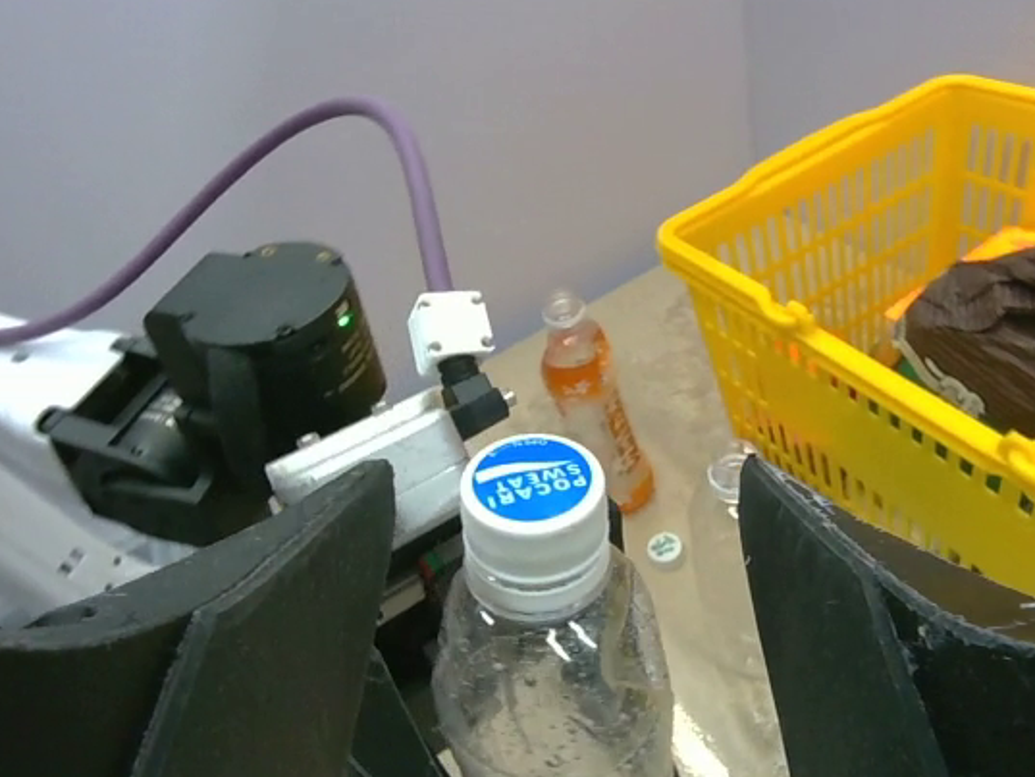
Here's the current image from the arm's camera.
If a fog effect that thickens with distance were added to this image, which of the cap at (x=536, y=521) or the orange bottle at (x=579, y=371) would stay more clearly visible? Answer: The cap.
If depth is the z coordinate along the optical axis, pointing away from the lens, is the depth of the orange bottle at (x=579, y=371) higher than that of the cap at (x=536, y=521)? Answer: Yes.
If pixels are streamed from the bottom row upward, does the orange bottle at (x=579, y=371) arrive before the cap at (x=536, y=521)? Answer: No.
